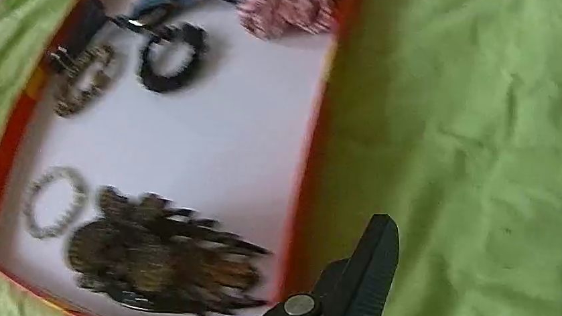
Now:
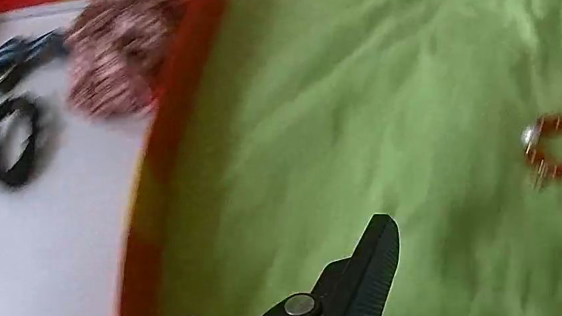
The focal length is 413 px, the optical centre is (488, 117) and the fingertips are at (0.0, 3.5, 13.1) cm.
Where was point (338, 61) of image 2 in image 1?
[467, 0]
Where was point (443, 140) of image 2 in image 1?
[549, 43]
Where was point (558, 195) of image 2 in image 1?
out of view
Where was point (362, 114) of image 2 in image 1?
[490, 30]
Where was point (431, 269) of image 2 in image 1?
[546, 119]
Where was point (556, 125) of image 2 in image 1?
out of view
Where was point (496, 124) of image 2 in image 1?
out of view
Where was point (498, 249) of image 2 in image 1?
out of view
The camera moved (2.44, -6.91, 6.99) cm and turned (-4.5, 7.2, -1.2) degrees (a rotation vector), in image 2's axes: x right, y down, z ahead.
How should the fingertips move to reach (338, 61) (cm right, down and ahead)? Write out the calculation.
Match in image 1: (467, 0)
Lens distortion: small
With the camera's turn undone = (467, 0) rotated by (4.5, -7.2, 1.2) degrees = (416, -39)
Shift in y = -39 - 61 = -100 px
Pixels from centre = -39 - 117 = -156 px
Depth = (focal length · move down - pixels from centre · move ahead) / shift = (413 · (-6.91) - (-156) · 6.99) / (-100) = (-2853.83 - (-1090.44)) / (-100) = -1763.39 / (-100) = 17.6 cm
Right of the camera ≈ -6.7 cm
Down from the camera ≈ -2.5 cm
Offset = (right, down, depth) - fingertips = (-6.7, -2.5, 17.6) - (0.0, 3.5, 13.1) = (-6.7, -6.0, 4.5) cm
Between the fingers? no
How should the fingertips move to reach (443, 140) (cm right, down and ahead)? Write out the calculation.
Match in image 1: (549, 43)
Lens distortion: small
With the camera's turn undone = (549, 43) rotated by (4.5, -7.2, 1.2) degrees = (499, 11)
Shift in y = 11 - 140 = -129 px
Pixels from centre = 11 - 117 = -106 px
Depth = (focal length · move down - pixels from centre · move ahead) / shift = (413 · (-6.91) - (-106) · 6.99) / (-129) = (-2853.83 - (-740.94)) / (-129) = -2112.89 / (-129) = 16.4 cm
Right of the camera = (x - centre x) · depth / focal length = (443 - 488) · 16.4 / 413 = -1.8 cm
Down from the camera = (y - centre y) · depth / focal length = (140 - 117) · 16.4 / 413 = 0.9 cm
Offset = (right, down, depth) - fingertips = (-1.8, 0.9, 16.4) - (0.0, 3.5, 13.1) = (-1.8, -2.6, 3.3) cm
Between the fingers? no
